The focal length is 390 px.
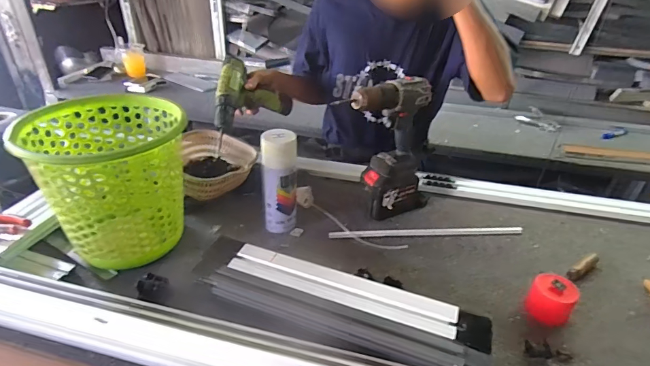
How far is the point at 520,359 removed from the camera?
0.574m

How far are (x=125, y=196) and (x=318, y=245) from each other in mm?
353

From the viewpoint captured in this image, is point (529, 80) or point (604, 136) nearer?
point (604, 136)

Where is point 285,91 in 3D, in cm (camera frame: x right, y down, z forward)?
(-10.2, -23.9, 102.2)

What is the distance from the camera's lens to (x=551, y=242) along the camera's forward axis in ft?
2.651

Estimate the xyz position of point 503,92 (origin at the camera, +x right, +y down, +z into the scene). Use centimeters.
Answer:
(37.8, -19.2, 82.8)

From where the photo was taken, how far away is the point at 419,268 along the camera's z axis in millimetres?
723

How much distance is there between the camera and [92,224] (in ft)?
2.011

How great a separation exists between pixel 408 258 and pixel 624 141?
116.5cm

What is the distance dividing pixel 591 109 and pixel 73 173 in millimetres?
1799

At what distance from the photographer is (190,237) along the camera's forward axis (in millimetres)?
774

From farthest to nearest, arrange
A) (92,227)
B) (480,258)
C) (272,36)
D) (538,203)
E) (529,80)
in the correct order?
(272,36) > (529,80) > (538,203) > (480,258) > (92,227)

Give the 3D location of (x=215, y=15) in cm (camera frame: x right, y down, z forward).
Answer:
(-50.4, -76.9, 179.5)

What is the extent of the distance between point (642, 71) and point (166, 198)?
1.768 meters

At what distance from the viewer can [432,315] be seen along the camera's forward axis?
55.5 cm

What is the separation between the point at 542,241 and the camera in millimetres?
811

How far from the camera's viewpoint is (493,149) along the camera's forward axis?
4.621ft

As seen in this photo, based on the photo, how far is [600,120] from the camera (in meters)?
1.599

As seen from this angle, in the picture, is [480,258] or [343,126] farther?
[343,126]

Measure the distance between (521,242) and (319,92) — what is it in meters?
0.636

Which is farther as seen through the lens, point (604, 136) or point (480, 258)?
point (604, 136)

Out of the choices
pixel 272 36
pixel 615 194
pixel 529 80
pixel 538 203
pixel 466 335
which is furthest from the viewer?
pixel 272 36

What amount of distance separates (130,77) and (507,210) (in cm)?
168.2
